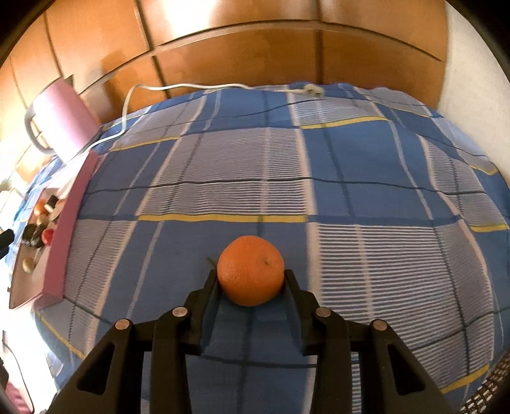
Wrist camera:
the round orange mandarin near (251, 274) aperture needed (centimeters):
3.9
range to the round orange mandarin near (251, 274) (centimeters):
10.1
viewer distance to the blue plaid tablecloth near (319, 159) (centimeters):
19.6
